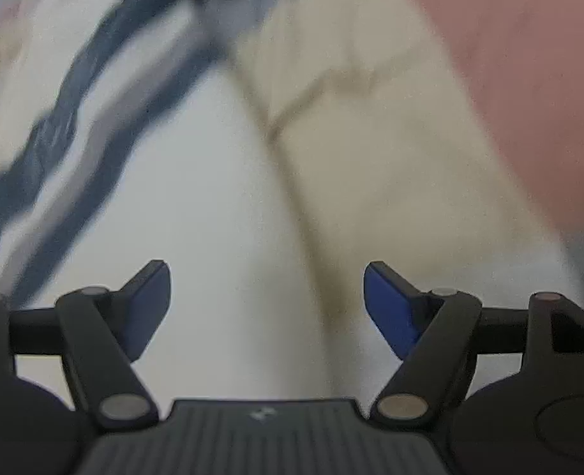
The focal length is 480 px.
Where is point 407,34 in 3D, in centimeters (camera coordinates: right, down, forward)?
(7.2, -12.1, 26.5)

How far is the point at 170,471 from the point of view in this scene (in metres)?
0.050

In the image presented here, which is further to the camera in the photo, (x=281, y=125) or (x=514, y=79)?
(x=281, y=125)

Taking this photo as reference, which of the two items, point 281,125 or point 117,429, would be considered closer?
point 117,429

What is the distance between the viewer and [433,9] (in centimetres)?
26.1

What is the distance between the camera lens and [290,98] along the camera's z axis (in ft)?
0.936

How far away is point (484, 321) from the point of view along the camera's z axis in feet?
0.303

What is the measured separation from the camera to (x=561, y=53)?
0.209 metres

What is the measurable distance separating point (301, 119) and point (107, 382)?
0.233 meters

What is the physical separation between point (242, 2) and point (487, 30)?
7.64 inches

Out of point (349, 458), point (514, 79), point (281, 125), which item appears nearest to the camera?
point (349, 458)

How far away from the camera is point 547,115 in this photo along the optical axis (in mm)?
205

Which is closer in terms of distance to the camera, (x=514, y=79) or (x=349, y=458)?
(x=349, y=458)

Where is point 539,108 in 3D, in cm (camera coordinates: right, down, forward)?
(12.5, -6.0, 20.9)

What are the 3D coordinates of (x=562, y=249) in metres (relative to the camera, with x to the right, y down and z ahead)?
(0.116, 0.009, 0.182)

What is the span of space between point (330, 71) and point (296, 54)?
3.1 cm

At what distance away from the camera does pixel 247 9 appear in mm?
333

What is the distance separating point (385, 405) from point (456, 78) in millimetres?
223

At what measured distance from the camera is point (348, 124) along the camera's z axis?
0.262m

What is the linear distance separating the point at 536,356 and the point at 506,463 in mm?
27

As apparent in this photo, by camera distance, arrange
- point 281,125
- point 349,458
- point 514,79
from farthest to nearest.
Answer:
point 281,125
point 514,79
point 349,458

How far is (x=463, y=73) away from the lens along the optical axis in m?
0.240

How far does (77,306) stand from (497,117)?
21.2cm
